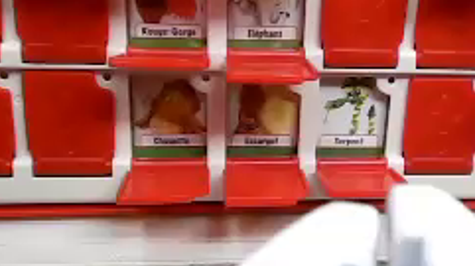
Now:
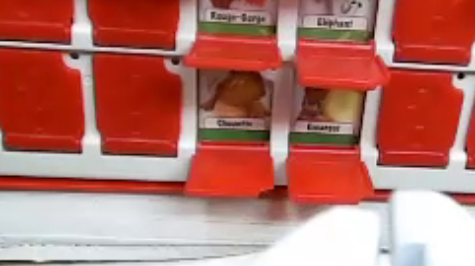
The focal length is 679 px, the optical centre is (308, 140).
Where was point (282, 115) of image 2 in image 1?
[218, 127]
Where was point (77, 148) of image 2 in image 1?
[8, 171]
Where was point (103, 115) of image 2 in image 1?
[34, 135]
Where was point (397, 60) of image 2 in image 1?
[327, 65]
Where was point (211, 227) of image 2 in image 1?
[150, 249]
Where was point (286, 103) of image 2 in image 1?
[221, 114]
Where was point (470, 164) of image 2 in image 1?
[408, 168]
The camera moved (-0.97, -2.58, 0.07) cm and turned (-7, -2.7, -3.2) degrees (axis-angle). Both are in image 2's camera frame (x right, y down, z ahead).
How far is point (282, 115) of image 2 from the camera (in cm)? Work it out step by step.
Same point in image 1: (218, 127)
Lens distortion: small
Without the rotation = (218, 127) rotated by (7, 2.7, 3.2) degrees = (253, 40)
Parallax in y = 40 - 115 = -75 px
Pixels from centre = 40 - 140 = -100 px
Depth = (focal length × move down - pixels from centre × move ahead) / parallax = (679 × (-2.58) - (-100) × 0.07) / (-75) = (-1751.82 - (-7)) / (-75) = -1744.82 / (-75) = 23.3 cm
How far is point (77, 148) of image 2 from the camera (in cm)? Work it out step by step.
Same point in image 1: (8, 171)
Lens distortion: small
Without the rotation = (8, 171) rotated by (7, 2.7, 3.2) degrees = (46, 72)
Parallax in y = 72 - 148 = -76 px
Pixels from centre = 72 - 140 = -68 px
Depth = (focal length × move down - pixels from centre × move ahead) / parallax = (679 × (-2.58) - (-68) × 0.07) / (-76) = (-1751.82 - (-4.76)) / (-76) = -1747.06 / (-76) = 23.0 cm
